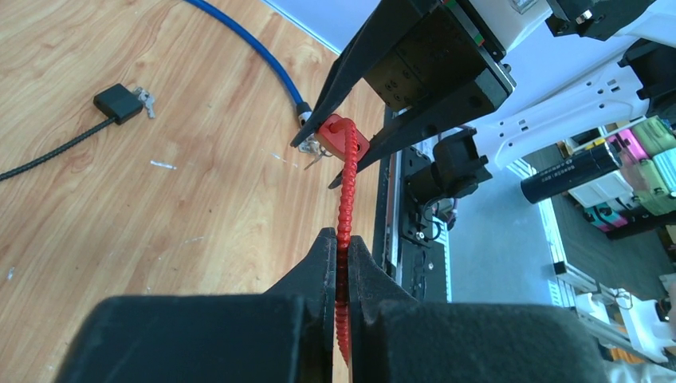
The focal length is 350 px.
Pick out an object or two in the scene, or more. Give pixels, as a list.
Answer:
- red ribbed cable [344, 187]

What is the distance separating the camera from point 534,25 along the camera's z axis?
16.5cm

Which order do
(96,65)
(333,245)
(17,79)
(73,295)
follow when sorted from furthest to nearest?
(96,65)
(17,79)
(73,295)
(333,245)

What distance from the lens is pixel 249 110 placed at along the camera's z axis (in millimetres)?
479

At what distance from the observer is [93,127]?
342 mm

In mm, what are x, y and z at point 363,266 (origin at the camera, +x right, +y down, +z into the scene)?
(6, 21, 100)

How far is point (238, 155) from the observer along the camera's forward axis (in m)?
0.438

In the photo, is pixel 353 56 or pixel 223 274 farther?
pixel 223 274

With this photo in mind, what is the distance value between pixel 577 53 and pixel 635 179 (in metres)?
3.785

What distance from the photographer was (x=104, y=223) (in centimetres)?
32.0

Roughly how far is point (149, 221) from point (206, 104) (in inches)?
6.78

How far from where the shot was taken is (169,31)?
0.452 m

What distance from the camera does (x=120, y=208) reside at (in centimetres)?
33.3

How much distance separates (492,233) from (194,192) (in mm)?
591

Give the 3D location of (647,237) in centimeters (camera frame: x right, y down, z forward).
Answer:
(410.5, 57.1, 459.7)

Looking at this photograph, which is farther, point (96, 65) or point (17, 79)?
point (96, 65)

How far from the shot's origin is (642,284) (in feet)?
12.091

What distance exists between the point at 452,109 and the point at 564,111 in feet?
1.092
